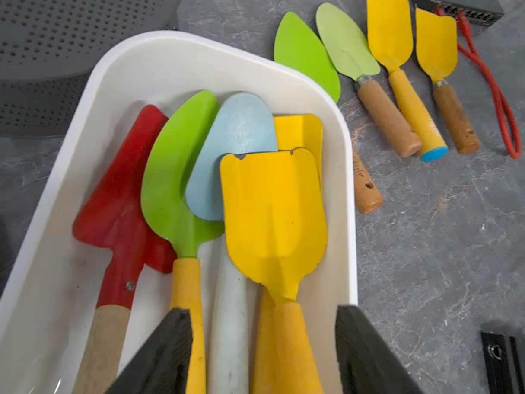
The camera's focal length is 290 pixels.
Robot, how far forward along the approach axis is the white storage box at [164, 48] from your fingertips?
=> 0.12 m
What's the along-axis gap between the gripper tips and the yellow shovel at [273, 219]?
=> 0.09 m
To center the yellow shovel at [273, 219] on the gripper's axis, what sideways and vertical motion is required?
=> right: 0.01 m and down: 0.03 m
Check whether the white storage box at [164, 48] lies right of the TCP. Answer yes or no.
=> no
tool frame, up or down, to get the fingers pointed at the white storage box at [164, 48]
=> up
